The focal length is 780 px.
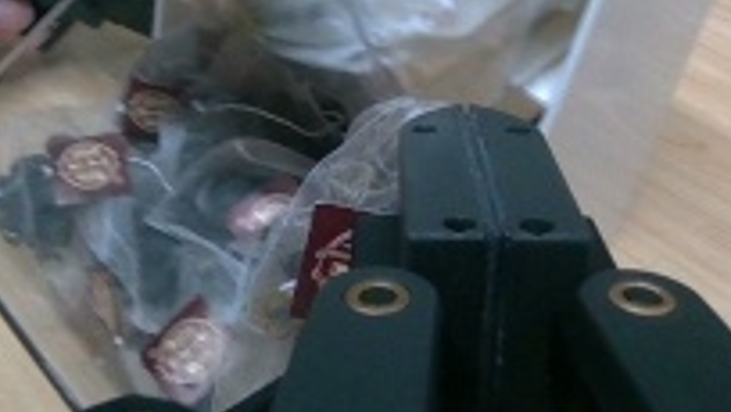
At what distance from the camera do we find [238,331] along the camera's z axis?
184 mm

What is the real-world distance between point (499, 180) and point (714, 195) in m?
0.276

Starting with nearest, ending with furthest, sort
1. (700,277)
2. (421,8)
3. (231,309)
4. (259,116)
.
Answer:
(421,8), (231,309), (259,116), (700,277)

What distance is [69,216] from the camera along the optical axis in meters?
0.222

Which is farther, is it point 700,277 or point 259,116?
point 700,277

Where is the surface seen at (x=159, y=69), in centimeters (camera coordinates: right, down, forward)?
(-6.0, -4.0, 22.7)

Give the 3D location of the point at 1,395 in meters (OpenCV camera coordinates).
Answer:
(-0.115, 0.059, 0.254)

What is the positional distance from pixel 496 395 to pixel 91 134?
17.7 cm

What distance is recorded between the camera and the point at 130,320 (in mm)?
206

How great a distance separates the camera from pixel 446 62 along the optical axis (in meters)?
0.133

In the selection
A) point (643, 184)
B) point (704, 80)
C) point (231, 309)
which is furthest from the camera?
point (704, 80)

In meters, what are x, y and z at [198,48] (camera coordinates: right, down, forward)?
(-0.048, -0.046, 0.225)

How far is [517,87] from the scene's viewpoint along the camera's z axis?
171 mm

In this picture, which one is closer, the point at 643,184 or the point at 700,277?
the point at 700,277

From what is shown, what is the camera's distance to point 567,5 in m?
0.162

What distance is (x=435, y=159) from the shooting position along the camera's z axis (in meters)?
0.102

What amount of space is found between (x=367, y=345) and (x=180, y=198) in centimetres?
15.5

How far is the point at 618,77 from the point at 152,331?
132 mm

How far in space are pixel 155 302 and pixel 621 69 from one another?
13.1 centimetres

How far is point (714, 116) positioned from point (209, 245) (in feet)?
0.899

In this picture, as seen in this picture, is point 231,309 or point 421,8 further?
point 231,309

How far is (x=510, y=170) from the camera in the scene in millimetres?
96

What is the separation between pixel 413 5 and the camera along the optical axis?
0.422ft
